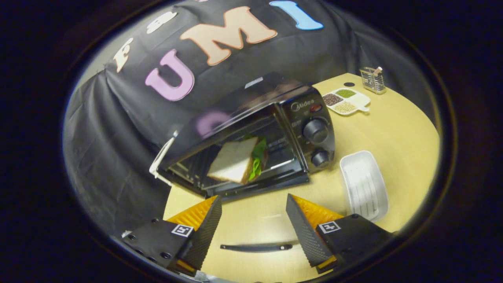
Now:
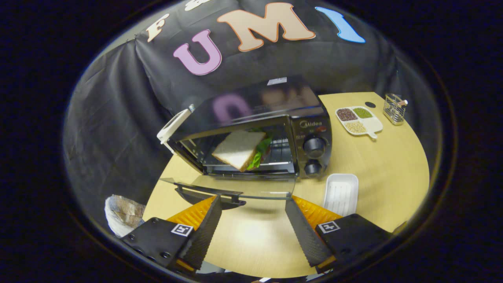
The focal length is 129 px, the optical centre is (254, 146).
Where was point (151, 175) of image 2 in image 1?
[156, 210]
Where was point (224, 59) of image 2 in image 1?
[197, 78]
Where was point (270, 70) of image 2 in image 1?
[244, 78]
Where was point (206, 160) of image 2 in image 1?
[203, 184]
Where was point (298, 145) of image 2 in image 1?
[297, 134]
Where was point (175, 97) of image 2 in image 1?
[158, 129]
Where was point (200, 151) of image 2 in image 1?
[194, 175]
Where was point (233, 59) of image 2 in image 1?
[205, 76]
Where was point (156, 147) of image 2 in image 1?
[154, 184]
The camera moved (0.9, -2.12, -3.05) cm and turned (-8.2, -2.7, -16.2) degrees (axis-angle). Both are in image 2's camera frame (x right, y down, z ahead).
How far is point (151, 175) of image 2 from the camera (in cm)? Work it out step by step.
Same point in image 1: (156, 210)
Lens distortion: too large to triangulate
Depth ≈ 63.1 cm
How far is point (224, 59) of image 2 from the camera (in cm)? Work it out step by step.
Same point in image 1: (197, 78)
Lens distortion: too large to triangulate
Depth ≈ 48.0 cm
